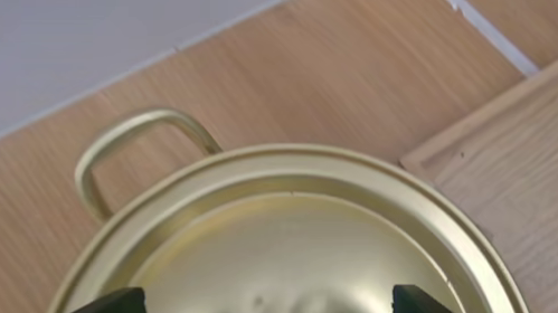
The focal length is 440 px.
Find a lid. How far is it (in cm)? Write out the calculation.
Position in the image: (286, 224)
Edge pixels: (60, 287), (516, 287)
Size in pixels = 516 - 60 = 456 px
True size: about 16.3 cm
Depth = focal length * true size / size in pixels = 440 * 16.3 / 456 = 15.7 cm
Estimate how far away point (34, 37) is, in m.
0.264
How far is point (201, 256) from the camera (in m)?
0.164
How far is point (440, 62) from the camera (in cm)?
29.0
